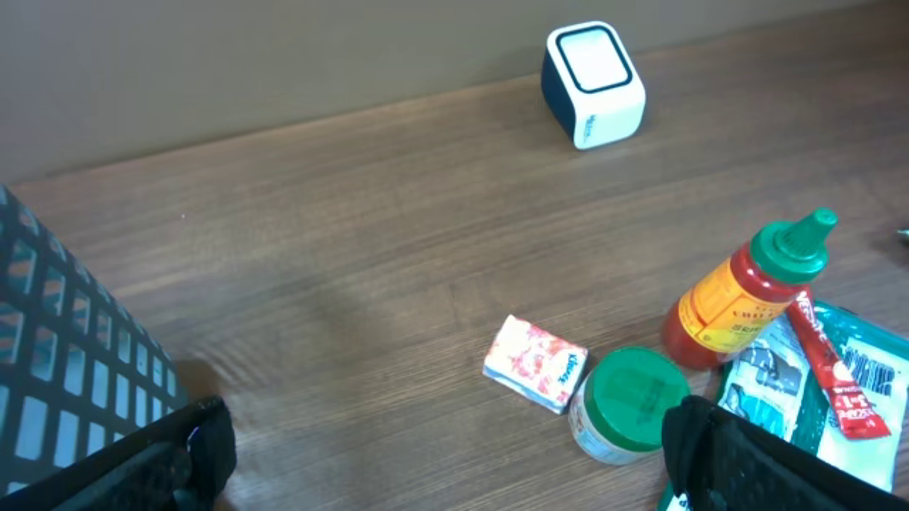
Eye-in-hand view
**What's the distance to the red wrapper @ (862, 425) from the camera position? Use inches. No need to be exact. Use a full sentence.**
The distance from the camera to the red wrapper @ (862, 425) comes out to 14 inches.

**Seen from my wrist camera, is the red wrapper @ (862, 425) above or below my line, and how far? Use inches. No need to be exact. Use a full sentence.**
To bring the jaws onto the red wrapper @ (862, 425) vertically in the wrist view, the gripper should travel 8 inches down.

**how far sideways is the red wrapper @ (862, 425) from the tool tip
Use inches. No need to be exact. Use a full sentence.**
Measured left/right from the fingertips, the red wrapper @ (862, 425) sits 12 inches right.

